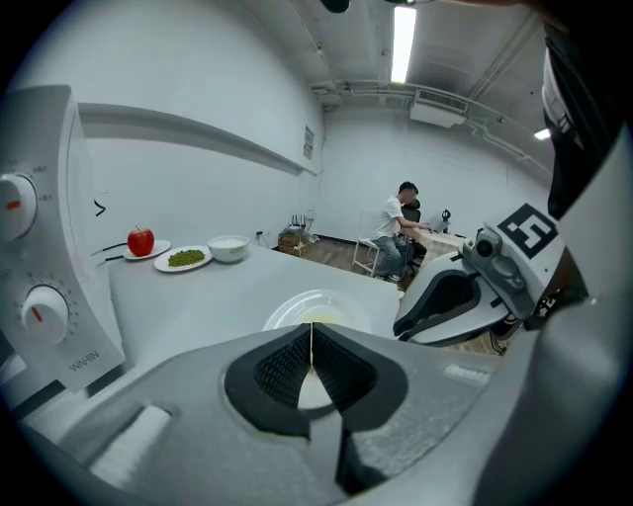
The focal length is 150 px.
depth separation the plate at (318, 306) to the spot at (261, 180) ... 1.5 m
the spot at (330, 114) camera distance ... 2.6 m
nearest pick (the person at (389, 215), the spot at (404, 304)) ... the spot at (404, 304)
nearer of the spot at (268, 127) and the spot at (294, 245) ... the spot at (268, 127)
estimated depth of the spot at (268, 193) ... 1.9 m
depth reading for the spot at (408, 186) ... 1.6 m
